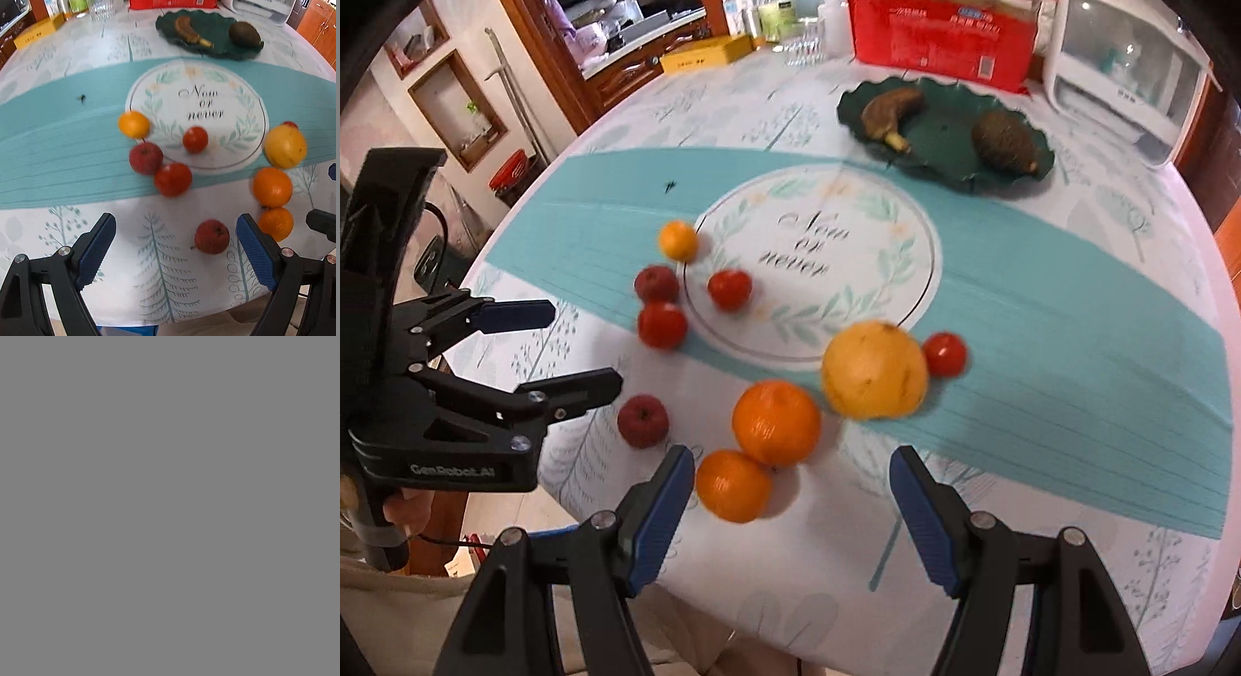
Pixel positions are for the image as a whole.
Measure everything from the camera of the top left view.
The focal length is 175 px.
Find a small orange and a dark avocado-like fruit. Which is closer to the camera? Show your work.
Small orange: at (133, 124), depth ≈ 17.6 cm
Dark avocado-like fruit: at (244, 34), depth ≈ 24.4 cm
Depths: 17.6 < 24.4
Answer: small orange
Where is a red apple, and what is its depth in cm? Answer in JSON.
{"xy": [211, 236], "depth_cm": 14.1}
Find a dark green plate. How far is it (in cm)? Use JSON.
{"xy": [220, 22], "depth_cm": 31.6}
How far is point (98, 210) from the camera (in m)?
0.17
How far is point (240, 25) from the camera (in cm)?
23.9
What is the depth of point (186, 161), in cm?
19.2
